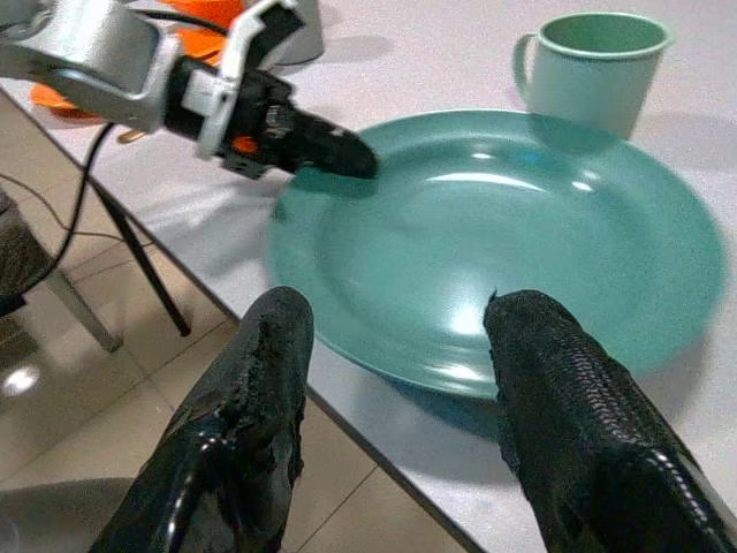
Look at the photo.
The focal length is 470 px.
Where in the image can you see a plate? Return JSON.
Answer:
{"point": [495, 241]}
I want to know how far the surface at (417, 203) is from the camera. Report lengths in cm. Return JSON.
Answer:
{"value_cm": 30.1}
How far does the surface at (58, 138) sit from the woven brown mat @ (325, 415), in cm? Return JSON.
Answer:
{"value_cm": null}
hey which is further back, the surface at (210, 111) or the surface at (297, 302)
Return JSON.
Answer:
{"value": "surface at (210, 111)"}
